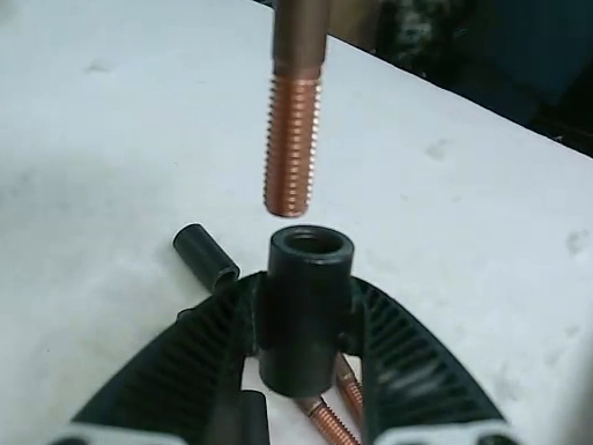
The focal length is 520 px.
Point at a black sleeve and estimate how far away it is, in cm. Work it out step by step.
Position in the image: (305, 306)
Edge pixels: (282, 394), (322, 226)
Size in pixels = √((322 - 282)² + (394 - 226)²) = 173 px
Physical size ≈ 4.1 cm
Depth = focal length · physical size / size in pixels = 520 · 4.1 / 173 = 12.3 cm
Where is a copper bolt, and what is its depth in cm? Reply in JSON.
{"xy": [294, 111], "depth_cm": 9.7}
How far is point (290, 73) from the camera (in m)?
0.09
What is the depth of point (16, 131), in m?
0.31
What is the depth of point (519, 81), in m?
0.39
